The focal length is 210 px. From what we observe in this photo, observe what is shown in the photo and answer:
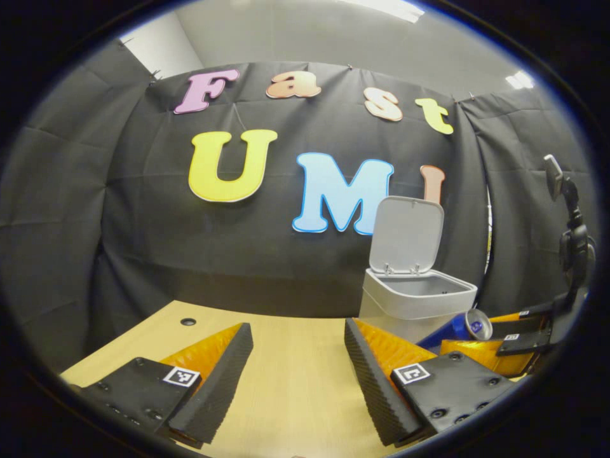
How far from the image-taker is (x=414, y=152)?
823 millimetres

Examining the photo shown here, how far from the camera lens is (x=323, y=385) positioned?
37.3 centimetres

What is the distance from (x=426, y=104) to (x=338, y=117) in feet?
2.341

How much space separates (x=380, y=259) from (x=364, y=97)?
0.905 metres

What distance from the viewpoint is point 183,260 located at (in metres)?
0.663

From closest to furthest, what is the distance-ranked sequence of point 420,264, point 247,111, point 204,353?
1. point 204,353
2. point 420,264
3. point 247,111

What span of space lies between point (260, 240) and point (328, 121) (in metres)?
0.630

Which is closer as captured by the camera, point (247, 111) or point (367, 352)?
point (367, 352)

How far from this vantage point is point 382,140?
80.1 cm

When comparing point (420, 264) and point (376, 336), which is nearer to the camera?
point (376, 336)

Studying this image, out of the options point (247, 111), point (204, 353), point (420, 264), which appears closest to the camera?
point (204, 353)

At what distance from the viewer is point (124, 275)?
2.025 ft

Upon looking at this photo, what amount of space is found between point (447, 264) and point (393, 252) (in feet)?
2.091

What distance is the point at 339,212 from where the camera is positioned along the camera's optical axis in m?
0.760

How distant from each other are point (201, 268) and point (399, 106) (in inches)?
51.44

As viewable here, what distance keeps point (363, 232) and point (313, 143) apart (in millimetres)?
447

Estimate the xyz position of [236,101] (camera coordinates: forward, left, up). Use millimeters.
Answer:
(691, 294, 641)

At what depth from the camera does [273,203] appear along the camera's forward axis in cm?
72.9

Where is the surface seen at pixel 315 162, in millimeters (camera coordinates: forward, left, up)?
(742, -42, 289)

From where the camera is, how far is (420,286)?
1.557 ft

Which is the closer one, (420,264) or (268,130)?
(420,264)

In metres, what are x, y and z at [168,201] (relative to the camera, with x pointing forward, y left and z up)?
(0.646, 0.520, 0.124)

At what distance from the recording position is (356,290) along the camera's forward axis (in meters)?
0.788
